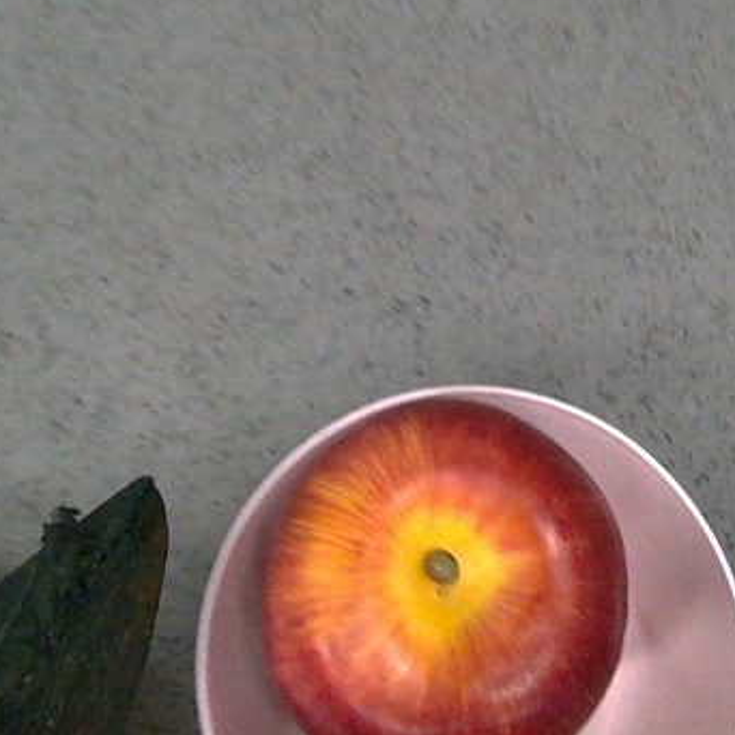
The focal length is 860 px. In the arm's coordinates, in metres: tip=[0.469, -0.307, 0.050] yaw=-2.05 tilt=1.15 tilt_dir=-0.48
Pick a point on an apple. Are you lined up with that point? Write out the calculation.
Apple: pixel (448, 589)
Going straight down, the gripper lands at: (484, 671)
Offset right in the image ≈ -0.007 m
Offset up in the image ≈ 0.014 m
Image right, in the arm's axes = (cos(yaw), sin(yaw)) = (cos(-2.05), sin(-2.05)) = (-0.461, -0.887)
Image up, in the arm's axes = (-sin(yaw), cos(yaw)) = (0.887, -0.461)
Move = offset right × image right + offset up × image up = -0.007 × (-0.461, -0.887) + 0.014 × (0.887, -0.461) = (0.016, 0.000) m
Goal = tip + move = (0.469, -0.307) + (0.016, 0.000) = (0.485, -0.307) m
Length of the move = √(0.016² + 0.000²) = 0.016 m
Lined up (within 0.02 m)? 0.016 < 0.02, so yes
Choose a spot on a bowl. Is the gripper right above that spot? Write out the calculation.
Bowl: pixel (693, 680)
Going straight down, the gripper lands at: (484, 671)
Offset right in the image ≈ 0.049 m
Offset up in the image ≈ 0.010 m
Image right, in the arm's axes = (cos(yaw), sin(yaw)) = (cos(-2.05), sin(-2.05)) = (-0.461, -0.887)
Image up, in the arm's axes = (-sin(yaw), cos(yaw)) = (0.887, -0.461)
Move = offset right × image right + offset up × image up = 0.049 × (-0.461, -0.887) + 0.010 × (0.887, -0.461) = (-0.014, -0.048) m
Goal = tip + move = (0.469, -0.307) + (-0.014, -0.048) = (0.455, -0.355) m
Length of the move = √((-0.014)² + (-0.048)²) = 0.050 m
Lined up (within 0.02 m)? 0.050 ≥ 0.02, so no
